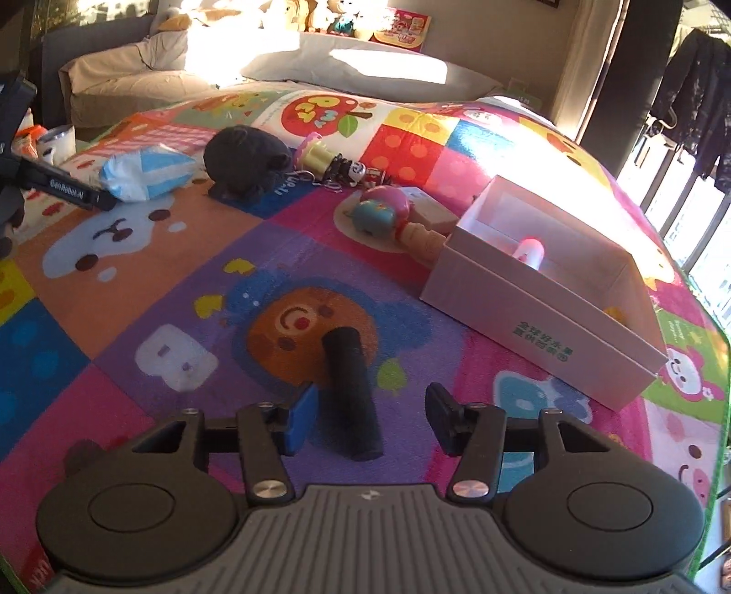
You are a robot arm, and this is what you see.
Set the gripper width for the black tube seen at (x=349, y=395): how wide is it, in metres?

0.021

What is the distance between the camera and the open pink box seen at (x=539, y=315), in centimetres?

21.7

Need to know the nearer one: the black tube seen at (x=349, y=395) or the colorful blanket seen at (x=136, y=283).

black tube

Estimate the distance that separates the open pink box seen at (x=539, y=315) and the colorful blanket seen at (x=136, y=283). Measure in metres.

0.290

